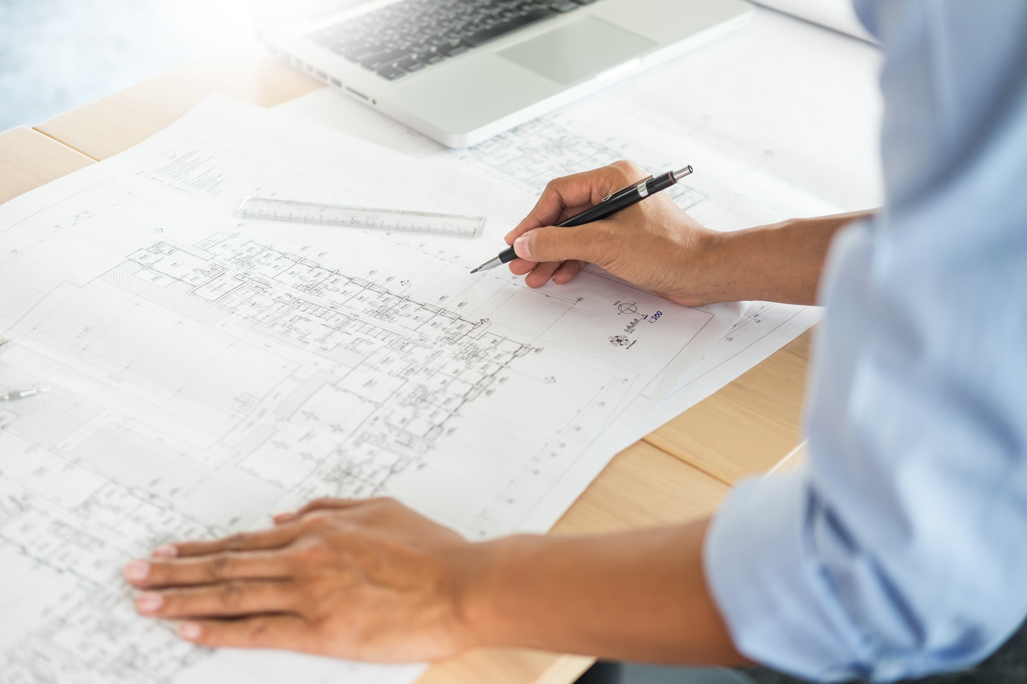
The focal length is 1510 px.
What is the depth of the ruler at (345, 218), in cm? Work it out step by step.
Edge pixels: (240, 206), (482, 228)
True size ≈ 15.6 cm
Apparent size = √((482 - 240)² + (228 - 206)²) = 243 px
Distance = focal length · true size / apparent size = 1510 · 15.6 / 243 = 96.9 cm
